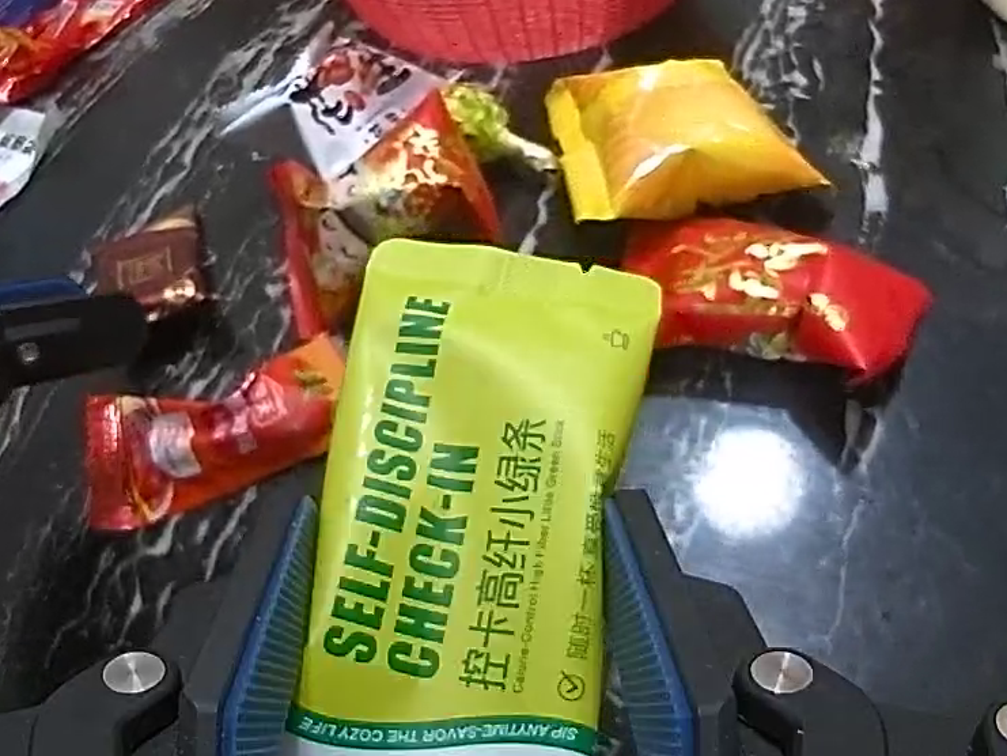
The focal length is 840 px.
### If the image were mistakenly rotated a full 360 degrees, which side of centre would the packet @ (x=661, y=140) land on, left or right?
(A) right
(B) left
(A)

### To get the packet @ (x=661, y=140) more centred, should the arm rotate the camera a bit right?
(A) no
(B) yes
(B)

